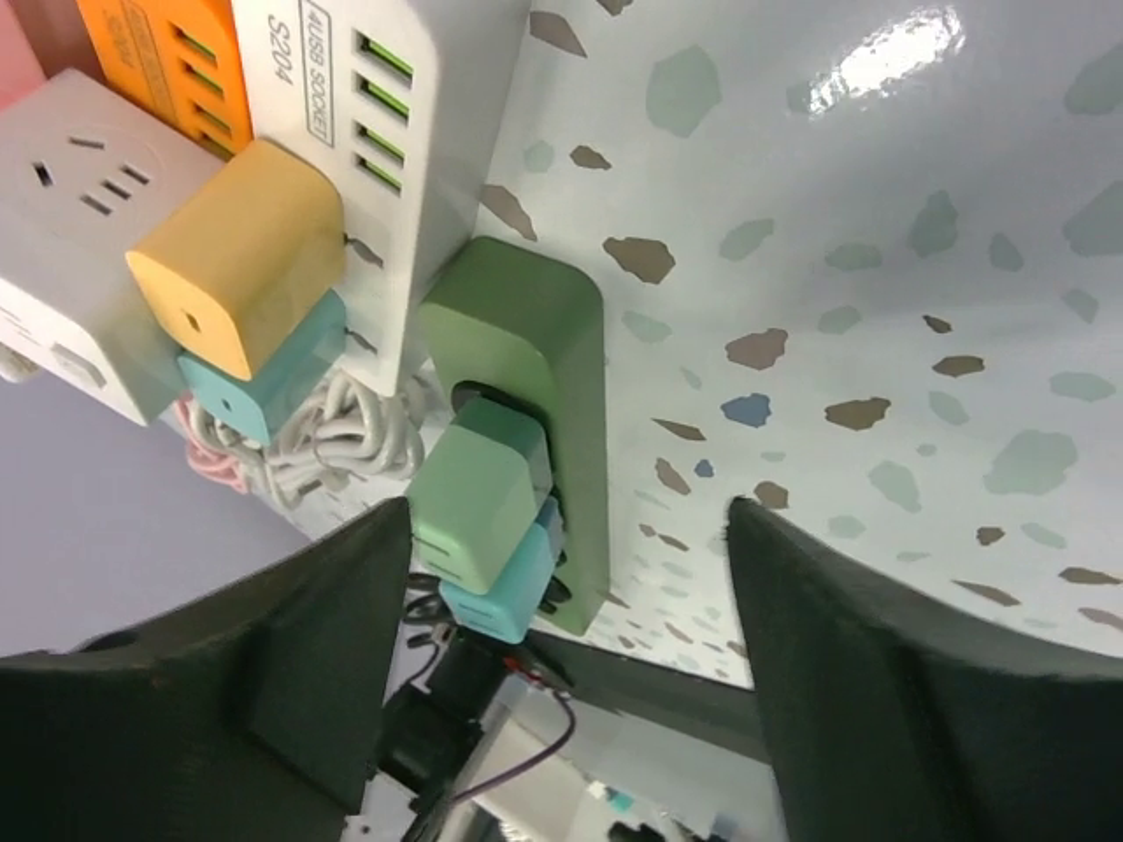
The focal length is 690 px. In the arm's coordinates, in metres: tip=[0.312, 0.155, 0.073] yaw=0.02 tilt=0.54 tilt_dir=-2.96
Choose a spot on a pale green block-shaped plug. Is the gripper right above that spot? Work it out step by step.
Pale green block-shaped plug: pixel (478, 492)
Spot straight below the gripper: (700, 320)
Error right in the image ≈ -0.036 m
Error up in the image ≈ -0.033 m
Image right, in the arm's axes = (cos(yaw), sin(yaw)) = (cos(0.02), sin(0.02)) = (1.000, 0.020)
Image up, in the arm's axes = (-sin(yaw), cos(yaw)) = (-0.020, 1.000)
Move = error right · image right + error up · image up = -0.036 · (1.000, 0.020) + (-0.033) · (-0.020, 1.000) = (-0.035, -0.034) m
Target = tip + move = (0.312, 0.155) + (-0.035, -0.034) = (0.277, 0.121) m
Length of the move = √((-0.035)² + (-0.034)²) = 0.049 m
Lined up (within 0.02 m)? 0.049 ≥ 0.02, so no
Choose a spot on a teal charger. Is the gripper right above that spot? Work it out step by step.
Teal charger: pixel (255, 407)
Spot straight below the gripper: (700, 320)
Error right in the image ≈ -0.100 m
Error up in the image ≈ -0.023 m
Image right, in the arm's axes = (cos(yaw), sin(yaw)) = (cos(0.02), sin(0.02)) = (1.000, 0.020)
Image up, in the arm's axes = (-sin(yaw), cos(yaw)) = (-0.020, 1.000)
Move = error right · image right + error up · image up = -0.100 · (1.000, 0.020) + (-0.023) · (-0.020, 1.000) = (-0.100, -0.025) m
Target = tip + move = (0.312, 0.155) + (-0.100, -0.025) = (0.212, 0.130) m
Length of the move = √((-0.100)² + (-0.025)²) = 0.103 m
Lined up (within 0.02 m)? 0.103 ≥ 0.02, so no
